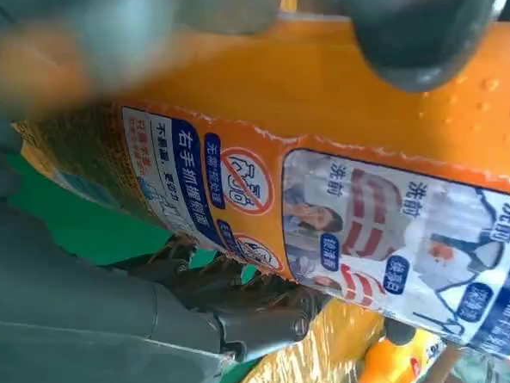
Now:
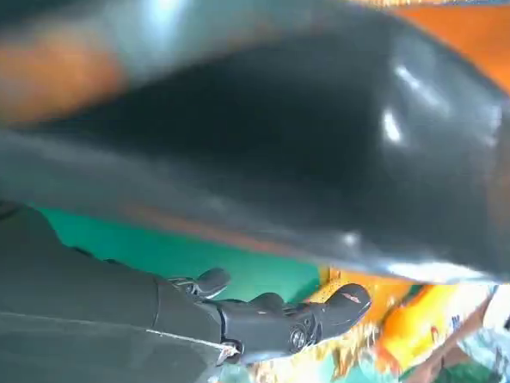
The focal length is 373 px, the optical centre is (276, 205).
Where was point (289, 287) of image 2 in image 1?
hidden
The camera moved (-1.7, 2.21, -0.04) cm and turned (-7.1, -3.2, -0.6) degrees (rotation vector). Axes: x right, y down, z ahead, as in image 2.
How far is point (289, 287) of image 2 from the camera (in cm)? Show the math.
In image 1: hidden, so can't triangulate
Estimated depth ~ 35.4 cm
